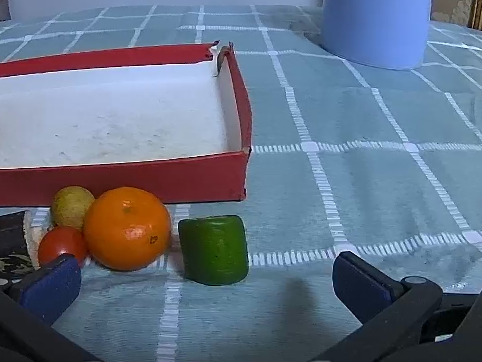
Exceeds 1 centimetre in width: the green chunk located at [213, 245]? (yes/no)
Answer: Yes.
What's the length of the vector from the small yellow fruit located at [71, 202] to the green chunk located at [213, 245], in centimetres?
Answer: 8.3 centimetres.
